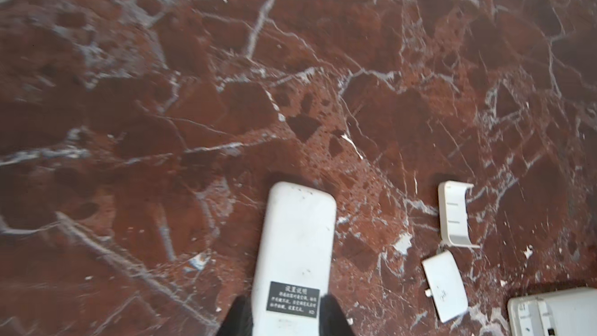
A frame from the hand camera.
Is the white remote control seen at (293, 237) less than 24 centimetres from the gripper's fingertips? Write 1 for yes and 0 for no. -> 1
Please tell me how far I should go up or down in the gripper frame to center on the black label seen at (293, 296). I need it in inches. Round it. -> 4 inches down
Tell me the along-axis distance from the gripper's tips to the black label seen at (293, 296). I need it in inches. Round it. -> about 3 inches
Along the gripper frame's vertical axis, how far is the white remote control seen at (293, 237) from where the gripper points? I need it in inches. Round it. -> 3 inches down
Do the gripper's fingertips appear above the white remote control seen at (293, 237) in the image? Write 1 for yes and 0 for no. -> 0
